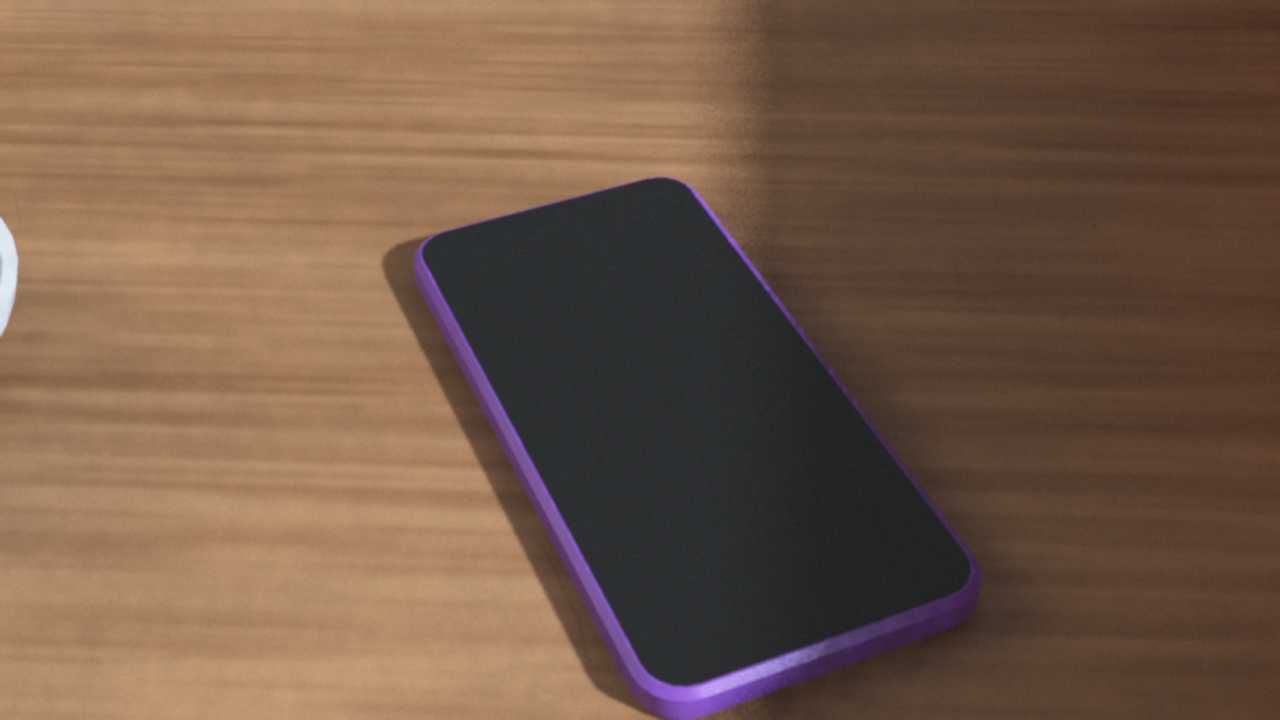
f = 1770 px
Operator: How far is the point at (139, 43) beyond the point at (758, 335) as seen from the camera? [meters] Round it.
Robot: 0.10 m more distance.
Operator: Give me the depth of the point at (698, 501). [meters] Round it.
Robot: That's 0.33 m.
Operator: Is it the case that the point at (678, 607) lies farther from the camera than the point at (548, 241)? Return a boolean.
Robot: False
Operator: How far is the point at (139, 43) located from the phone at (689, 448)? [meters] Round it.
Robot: Roughly 0.22 m in a straight line.
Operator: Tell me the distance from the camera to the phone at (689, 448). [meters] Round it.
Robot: 0.34 m or so.
